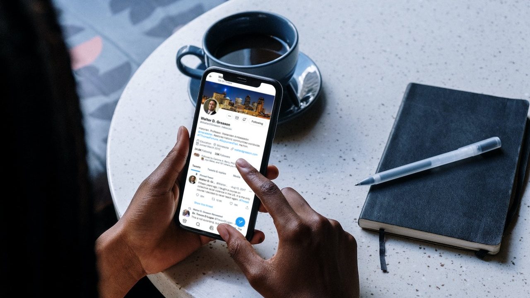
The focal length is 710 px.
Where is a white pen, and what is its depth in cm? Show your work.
Pixel: (433, 161)
Opposite edges: (355, 184), (499, 141)
Span in pixels = √((499 - 355)² + (184 - 141)²) = 150 px
Physical span ≈ 13.5 cm
Depth = focal length · physical span / span in pixels = 710 · 13.5 / 150 = 63.9 cm
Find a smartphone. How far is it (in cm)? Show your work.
Pixel: (222, 145)
Opposite edges: (208, 236), (245, 73)
Span in pixels = √((245 - 208)² + (236 - 73)²) = 167 px
Physical span ≈ 14.4 cm
Depth = focal length · physical span / span in pixels = 710 · 14.4 / 167 = 61.2 cm
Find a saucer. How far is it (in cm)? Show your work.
Pixel: (292, 91)
Opposite edges: (187, 93), (321, 86)
Span in pixels = √((321 - 187)² + (93 - 86)²) = 134 px
Physical span ≈ 13.5 cm
Depth = focal length · physical span / span in pixels = 710 · 13.5 / 134 = 71.5 cm
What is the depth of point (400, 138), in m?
0.670
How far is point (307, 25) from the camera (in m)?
0.804
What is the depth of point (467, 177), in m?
0.631
